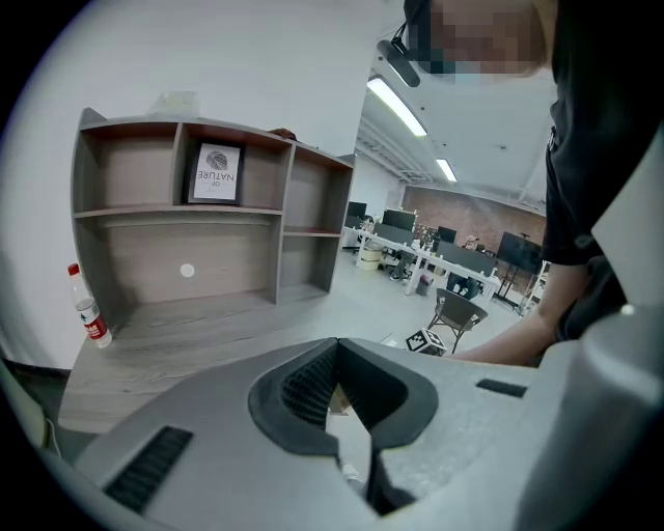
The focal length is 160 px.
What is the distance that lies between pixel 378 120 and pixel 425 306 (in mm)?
3247

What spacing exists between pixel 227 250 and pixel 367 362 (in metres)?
0.591

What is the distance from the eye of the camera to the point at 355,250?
14.534 ft

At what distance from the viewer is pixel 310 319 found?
1.734 ft

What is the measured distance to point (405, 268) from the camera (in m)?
2.925

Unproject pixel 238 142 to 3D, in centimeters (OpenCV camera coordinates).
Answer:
(-29.9, -37.9, 37.4)

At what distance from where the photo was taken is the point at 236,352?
338mm

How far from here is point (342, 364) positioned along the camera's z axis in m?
0.095

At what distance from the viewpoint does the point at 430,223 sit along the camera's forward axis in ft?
13.694

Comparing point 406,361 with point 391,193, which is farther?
point 391,193

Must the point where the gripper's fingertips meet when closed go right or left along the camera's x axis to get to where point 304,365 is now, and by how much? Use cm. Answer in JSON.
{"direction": "left", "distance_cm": 2.3}

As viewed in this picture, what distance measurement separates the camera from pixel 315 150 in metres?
0.436

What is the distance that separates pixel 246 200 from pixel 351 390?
59.1 centimetres

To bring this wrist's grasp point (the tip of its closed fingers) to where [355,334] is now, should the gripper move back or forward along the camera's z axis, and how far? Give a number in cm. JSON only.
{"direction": "forward", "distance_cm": 38.6}

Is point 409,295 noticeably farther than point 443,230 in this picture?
No

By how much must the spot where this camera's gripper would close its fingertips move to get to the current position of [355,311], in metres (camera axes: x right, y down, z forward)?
(0.082, 0.148, 0.515)

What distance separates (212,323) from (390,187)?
5341mm

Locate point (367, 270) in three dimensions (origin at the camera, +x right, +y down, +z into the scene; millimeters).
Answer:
(720, 153, 3243)

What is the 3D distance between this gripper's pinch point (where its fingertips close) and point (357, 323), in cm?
48.6

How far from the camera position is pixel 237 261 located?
0.537 meters

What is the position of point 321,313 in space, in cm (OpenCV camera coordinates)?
(-4.7, 19.3, 57.4)

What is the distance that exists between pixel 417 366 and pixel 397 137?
3754 mm

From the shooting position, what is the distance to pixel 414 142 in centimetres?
249.1

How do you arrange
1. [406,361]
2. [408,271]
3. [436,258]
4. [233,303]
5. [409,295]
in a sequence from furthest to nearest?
[408,271], [409,295], [436,258], [233,303], [406,361]

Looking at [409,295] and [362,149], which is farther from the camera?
[362,149]

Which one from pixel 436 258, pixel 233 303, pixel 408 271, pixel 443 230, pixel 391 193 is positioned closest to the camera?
pixel 233 303

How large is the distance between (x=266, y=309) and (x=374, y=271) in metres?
2.959
